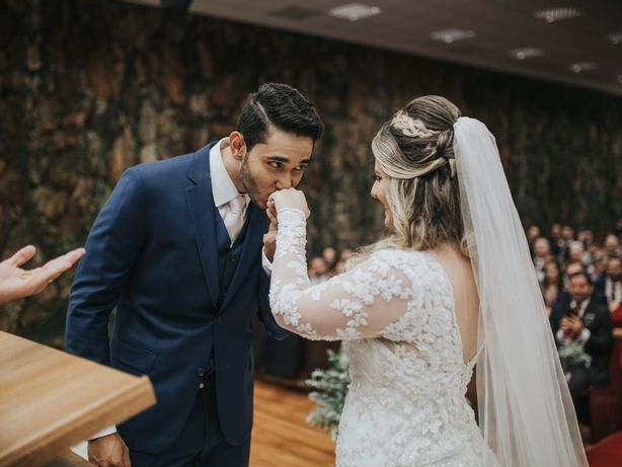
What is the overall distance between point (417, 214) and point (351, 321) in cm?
33

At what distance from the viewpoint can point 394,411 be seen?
5.17ft

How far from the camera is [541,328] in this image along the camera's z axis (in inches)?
69.3

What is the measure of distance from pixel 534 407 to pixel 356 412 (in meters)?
0.51

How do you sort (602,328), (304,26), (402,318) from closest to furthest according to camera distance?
(402,318)
(602,328)
(304,26)

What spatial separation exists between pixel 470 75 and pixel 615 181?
6133 mm

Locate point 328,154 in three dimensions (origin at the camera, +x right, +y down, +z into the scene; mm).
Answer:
(260, -1160, 8959)

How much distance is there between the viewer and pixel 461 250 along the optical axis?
160cm

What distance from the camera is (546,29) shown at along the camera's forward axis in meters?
8.80

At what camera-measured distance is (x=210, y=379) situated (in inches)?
68.9

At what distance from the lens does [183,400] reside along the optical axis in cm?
167

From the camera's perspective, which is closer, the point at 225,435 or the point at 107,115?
the point at 225,435

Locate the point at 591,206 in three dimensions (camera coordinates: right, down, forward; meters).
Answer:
(6.55, -0.64, 14.29)

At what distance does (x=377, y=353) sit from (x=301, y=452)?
2882mm

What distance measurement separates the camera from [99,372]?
0.94 meters

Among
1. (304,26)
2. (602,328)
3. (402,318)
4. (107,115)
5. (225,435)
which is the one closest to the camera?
(402,318)

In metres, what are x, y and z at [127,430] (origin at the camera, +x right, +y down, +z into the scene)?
(-0.50, 0.54, 1.66)

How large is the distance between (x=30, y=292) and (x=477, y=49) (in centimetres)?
986

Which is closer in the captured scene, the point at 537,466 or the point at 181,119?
the point at 537,466

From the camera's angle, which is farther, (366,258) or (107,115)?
(107,115)

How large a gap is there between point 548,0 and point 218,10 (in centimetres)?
398

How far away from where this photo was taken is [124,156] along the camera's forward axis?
6.90 metres

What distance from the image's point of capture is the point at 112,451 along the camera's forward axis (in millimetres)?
1498
